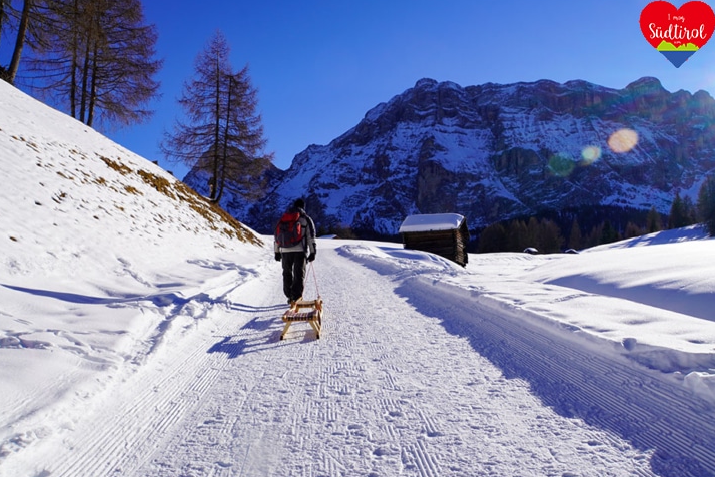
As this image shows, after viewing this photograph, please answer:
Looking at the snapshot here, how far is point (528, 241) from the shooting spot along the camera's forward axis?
3156 inches

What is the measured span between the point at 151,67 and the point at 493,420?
2125 cm

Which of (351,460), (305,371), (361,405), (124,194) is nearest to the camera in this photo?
(351,460)

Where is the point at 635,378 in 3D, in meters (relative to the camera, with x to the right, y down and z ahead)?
(2.26, 1.14, 3.10)

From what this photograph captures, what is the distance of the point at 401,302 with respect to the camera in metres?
7.14

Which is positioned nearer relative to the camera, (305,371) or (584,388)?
(584,388)

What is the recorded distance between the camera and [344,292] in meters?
8.46

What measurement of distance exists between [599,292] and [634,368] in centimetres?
437

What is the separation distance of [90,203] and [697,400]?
10.9m

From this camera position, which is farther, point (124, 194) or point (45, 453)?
point (124, 194)

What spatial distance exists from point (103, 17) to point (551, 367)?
21082mm

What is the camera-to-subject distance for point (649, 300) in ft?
19.7

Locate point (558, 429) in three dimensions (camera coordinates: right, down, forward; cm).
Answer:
(130, 124, 245)

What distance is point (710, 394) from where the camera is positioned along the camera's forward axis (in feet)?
8.59

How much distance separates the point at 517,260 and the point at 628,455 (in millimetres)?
34763

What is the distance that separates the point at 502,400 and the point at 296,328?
318 cm

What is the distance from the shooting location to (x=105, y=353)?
365 centimetres

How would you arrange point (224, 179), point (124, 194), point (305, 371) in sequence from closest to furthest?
point (305, 371) < point (124, 194) < point (224, 179)

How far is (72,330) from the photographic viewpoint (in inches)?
160

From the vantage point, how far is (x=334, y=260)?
61.6 feet

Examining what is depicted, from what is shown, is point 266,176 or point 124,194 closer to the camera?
point 124,194

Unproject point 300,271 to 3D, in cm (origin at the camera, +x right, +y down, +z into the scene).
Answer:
(-96, 55, 626)

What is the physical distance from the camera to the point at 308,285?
984cm
